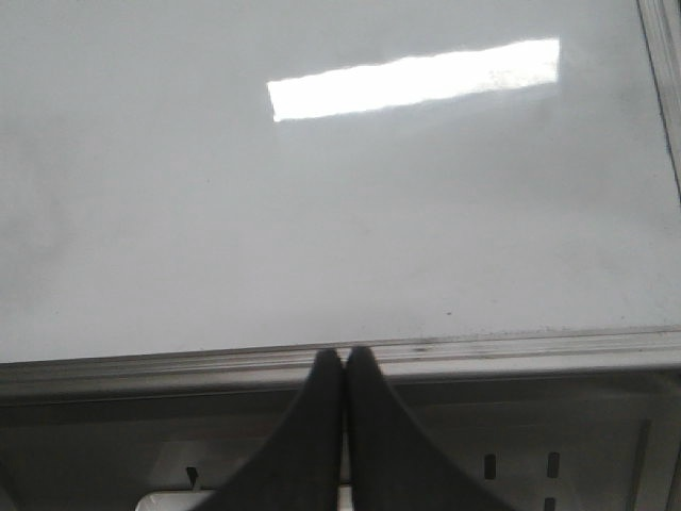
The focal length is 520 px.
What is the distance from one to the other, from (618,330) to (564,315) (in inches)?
0.95

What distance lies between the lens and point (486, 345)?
24.7cm

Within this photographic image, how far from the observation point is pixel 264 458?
7.4 cm

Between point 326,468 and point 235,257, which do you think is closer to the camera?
point 326,468

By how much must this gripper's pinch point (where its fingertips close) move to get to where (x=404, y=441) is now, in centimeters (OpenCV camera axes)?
(0.8, -0.3, -3.9)

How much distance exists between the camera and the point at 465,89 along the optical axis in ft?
0.911

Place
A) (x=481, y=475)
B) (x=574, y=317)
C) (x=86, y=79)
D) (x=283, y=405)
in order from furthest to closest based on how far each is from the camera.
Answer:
1. (x=481, y=475)
2. (x=86, y=79)
3. (x=283, y=405)
4. (x=574, y=317)

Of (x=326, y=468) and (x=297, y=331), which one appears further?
(x=297, y=331)

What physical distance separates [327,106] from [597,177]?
143mm

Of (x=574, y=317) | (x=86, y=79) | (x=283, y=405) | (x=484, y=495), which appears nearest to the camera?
(x=484, y=495)

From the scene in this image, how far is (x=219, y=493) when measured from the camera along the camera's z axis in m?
0.066

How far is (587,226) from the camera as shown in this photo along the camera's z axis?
254 millimetres

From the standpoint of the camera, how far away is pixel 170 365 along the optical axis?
26.2cm

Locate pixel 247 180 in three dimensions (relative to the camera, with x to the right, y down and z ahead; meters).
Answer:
(-0.053, -0.035, 0.282)

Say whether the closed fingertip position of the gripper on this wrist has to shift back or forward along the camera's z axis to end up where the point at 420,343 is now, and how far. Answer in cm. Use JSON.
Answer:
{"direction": "forward", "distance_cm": 13.4}

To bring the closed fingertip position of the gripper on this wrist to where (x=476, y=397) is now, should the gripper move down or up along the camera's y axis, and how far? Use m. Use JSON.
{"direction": "down", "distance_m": 0.043}

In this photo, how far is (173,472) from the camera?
0.352m

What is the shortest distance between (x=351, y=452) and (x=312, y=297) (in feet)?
0.592

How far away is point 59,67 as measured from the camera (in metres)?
0.308

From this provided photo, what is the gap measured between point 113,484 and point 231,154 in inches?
9.73

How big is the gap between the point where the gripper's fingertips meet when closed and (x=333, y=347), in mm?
140

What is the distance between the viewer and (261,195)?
0.279 metres

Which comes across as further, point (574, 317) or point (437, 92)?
point (437, 92)

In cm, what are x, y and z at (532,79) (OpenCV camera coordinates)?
(9.8, -8.6, 27.4)

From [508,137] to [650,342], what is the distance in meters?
0.117

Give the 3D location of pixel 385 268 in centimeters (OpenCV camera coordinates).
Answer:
(2.1, 1.2, 26.2)

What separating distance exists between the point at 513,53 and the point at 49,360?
0.955ft
